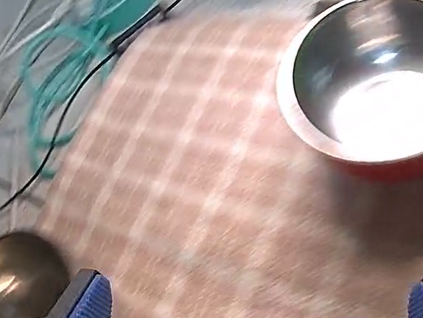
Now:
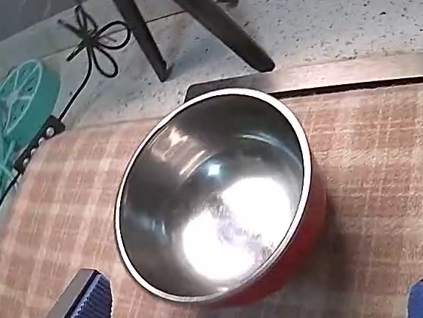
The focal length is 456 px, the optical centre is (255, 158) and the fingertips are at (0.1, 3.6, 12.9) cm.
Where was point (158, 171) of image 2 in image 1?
[326, 48]
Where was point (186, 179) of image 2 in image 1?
[351, 57]
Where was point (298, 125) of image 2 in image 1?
out of view
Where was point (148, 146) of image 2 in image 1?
[326, 20]
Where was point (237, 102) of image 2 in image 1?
[416, 5]
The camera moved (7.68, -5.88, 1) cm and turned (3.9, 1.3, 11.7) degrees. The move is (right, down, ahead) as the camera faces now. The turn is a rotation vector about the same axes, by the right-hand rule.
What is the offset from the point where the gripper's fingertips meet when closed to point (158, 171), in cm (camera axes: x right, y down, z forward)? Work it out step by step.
Match in image 1: (326, 48)
Lens distortion: small
Corrected for the turn = (326, 48) rotated by (-3.9, -1.3, -11.7) degrees = (294, 70)
Parallax in x = 294 - 158 = 136 px
Pixels from centre = 294 - 255 = 39 px
Depth = (focal length * move right - pixels from centre * move ahead) / parallax = (456 * 7.68 - 39 * 1) / 136 = (3502.08 - 39) / 136 = 3463.08 / 136 = 25.5 cm
Right of the camera = (x - centre x) * depth / focal length = (158 - 255) * 25.5 / 456 = -5.4 cm
Down from the camera = (y - centre y) * depth / focal length = (171 - 158) * 25.5 / 456 = 0.7 cm
Offset = (right, down, depth) - fingertips = (-5.4, 0.7, 25.5) - (0.1, 3.6, 12.9) = (-5.5, -2.9, 12.6) cm
Would closing now pinch that exact spot? no
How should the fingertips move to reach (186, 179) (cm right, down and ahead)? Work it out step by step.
Match in image 1: (351, 57)
Lens distortion: small
Corrected for the turn = (351, 57) rotated by (-3.9, -1.3, -11.7) degrees = (320, 73)
Parallax in x = 320 - 186 = 134 px
Pixels from centre = 320 - 255 = 65 px
Depth = (focal length * move right - pixels from centre * move ahead) / parallax = (456 * 7.68 - 65 * 1) / 134 = (3502.08 - 65) / 134 = 3437.08 / 134 = 25.6 cm
Right of the camera = (x - centre x) * depth / focal length = (186 - 255) * 25.6 / 456 = -3.9 cm
Down from the camera = (y - centre y) * depth / focal length = (179 - 158) * 25.6 / 456 = 1.2 cm
Offset = (right, down, depth) - fingertips = (-3.9, 1.2, 25.6) - (0.1, 3.6, 12.9) = (-4.0, -2.4, 12.7) cm
Would closing now pinch that exact spot? no
